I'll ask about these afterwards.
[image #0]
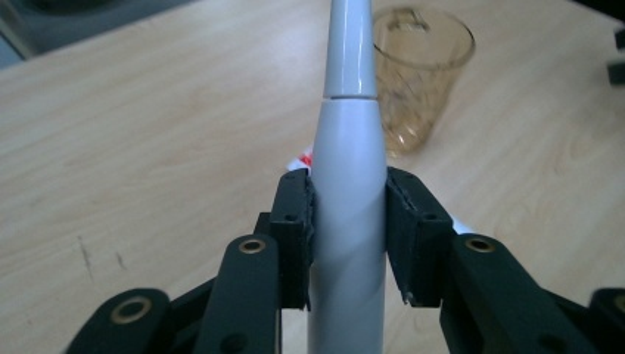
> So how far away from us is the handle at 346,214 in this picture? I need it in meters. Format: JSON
{"value_m": 0.089}
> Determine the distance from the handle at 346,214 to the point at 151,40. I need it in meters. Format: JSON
{"value_m": 0.408}
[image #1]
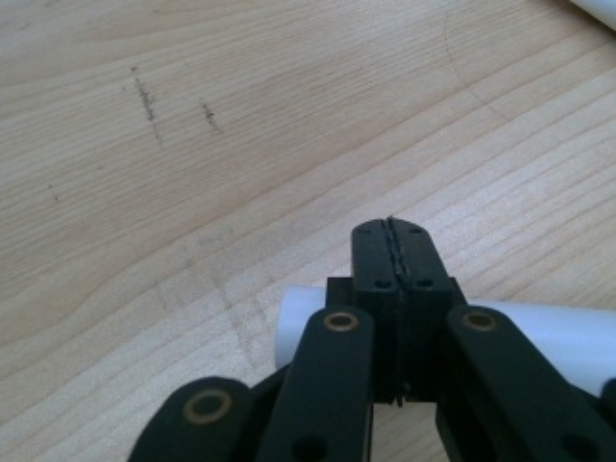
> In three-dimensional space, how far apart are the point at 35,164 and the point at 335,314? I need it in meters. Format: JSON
{"value_m": 0.147}
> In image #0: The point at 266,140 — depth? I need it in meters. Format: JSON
{"value_m": 0.304}
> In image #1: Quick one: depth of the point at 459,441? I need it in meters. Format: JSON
{"value_m": 0.068}
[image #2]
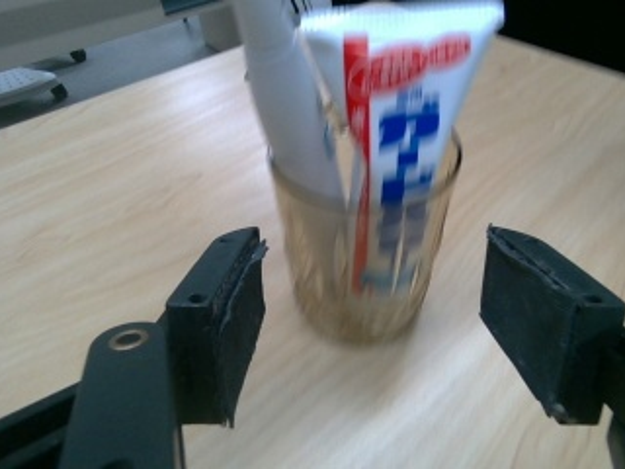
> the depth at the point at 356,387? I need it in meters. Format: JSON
{"value_m": 0.203}
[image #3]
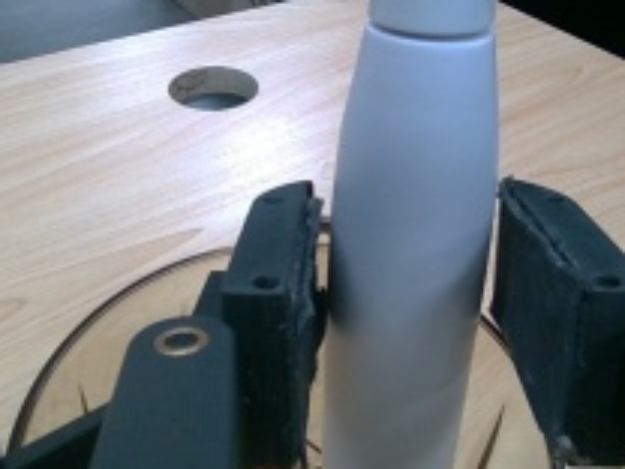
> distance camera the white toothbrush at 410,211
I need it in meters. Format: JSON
{"value_m": 0.087}
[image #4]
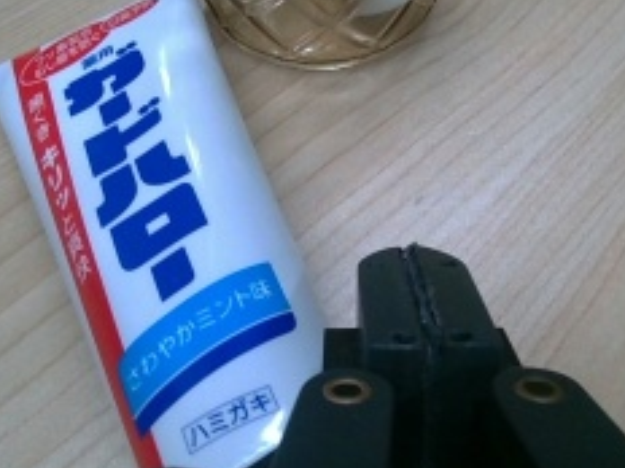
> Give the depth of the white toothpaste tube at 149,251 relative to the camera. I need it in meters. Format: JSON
{"value_m": 0.114}
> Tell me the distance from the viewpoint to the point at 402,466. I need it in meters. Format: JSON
{"value_m": 0.077}
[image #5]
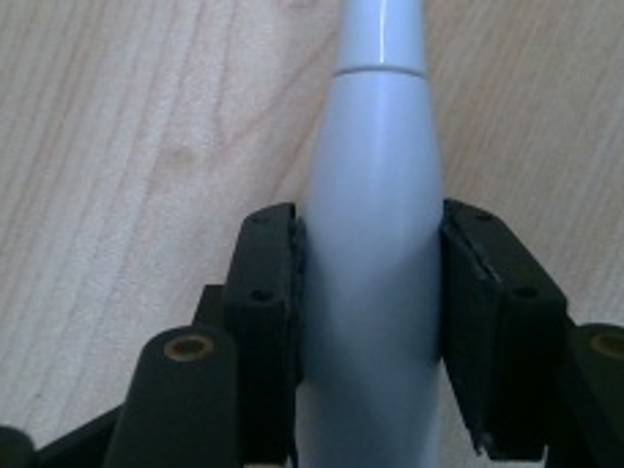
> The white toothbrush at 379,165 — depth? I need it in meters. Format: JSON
{"value_m": 0.087}
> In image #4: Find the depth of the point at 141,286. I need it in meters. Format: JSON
{"value_m": 0.112}
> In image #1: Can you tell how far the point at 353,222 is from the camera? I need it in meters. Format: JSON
{"value_m": 0.144}
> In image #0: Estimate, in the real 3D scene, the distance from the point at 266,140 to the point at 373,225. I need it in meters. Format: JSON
{"value_m": 0.227}
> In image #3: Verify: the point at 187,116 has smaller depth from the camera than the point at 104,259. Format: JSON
{"value": false}
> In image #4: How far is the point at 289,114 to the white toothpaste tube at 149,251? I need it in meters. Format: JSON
{"value_m": 0.061}
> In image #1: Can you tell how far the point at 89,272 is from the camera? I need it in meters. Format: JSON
{"value_m": 0.148}
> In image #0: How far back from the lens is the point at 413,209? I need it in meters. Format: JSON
{"value_m": 0.078}
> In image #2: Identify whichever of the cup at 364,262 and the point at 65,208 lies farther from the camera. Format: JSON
{"value": "point at 65,208"}
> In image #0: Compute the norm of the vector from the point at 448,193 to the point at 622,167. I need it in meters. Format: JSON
{"value_m": 0.167}
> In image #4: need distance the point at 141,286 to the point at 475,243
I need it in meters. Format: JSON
{"value_m": 0.076}
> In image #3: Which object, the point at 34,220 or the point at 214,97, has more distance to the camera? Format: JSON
{"value": "point at 214,97"}
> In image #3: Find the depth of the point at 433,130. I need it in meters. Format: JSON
{"value_m": 0.084}
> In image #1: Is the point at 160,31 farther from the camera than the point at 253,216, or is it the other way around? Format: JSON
{"value": "point at 160,31"}
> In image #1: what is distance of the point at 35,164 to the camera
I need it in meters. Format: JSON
{"value_m": 0.166}
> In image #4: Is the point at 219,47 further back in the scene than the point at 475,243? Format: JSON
{"value": true}
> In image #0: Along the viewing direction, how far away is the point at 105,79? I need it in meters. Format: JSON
{"value_m": 0.352}
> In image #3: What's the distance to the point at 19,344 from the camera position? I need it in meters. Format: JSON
{"value_m": 0.227}
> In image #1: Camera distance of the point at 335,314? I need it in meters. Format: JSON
{"value_m": 0.074}
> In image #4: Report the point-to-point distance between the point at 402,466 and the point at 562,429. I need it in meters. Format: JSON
{"value_m": 0.024}
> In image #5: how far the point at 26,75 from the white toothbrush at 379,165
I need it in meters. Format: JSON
{"value_m": 0.069}
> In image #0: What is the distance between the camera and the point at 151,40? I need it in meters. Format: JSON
{"value_m": 0.391}
